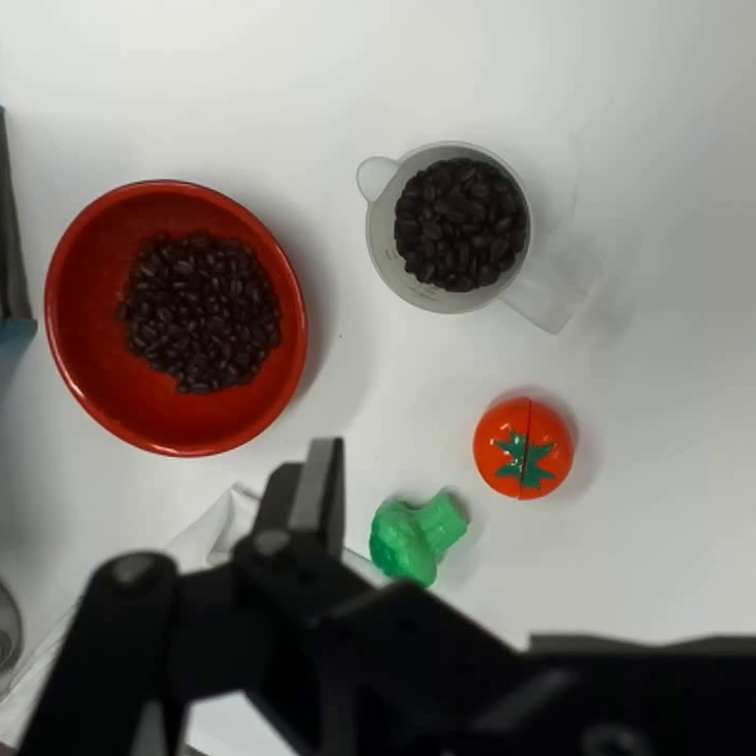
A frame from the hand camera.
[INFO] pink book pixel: not in view
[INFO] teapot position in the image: no teapot in view
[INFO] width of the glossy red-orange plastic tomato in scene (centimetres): 5.8
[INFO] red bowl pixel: <86, 314>
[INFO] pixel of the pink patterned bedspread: can't see any pink patterned bedspread
